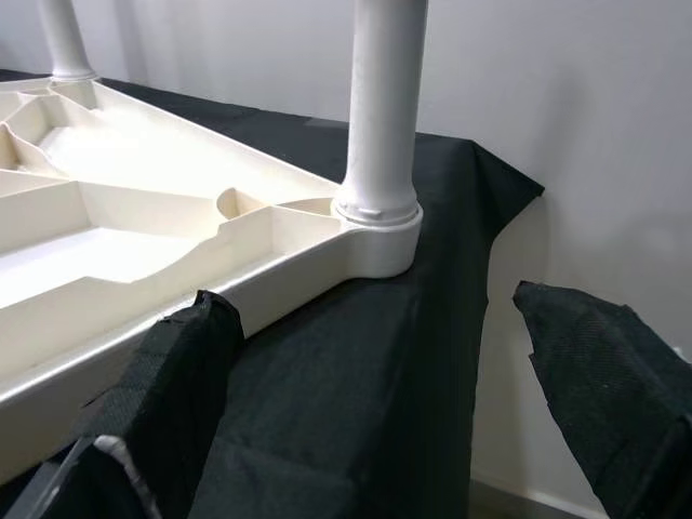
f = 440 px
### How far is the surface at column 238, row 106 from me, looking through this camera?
around 671 millimetres

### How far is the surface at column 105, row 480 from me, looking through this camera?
around 59 millimetres

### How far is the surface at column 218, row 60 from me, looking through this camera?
around 647 millimetres

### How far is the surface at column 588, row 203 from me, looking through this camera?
around 543 millimetres

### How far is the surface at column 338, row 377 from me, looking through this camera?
around 207 millimetres

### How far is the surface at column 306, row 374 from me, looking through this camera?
around 207 millimetres

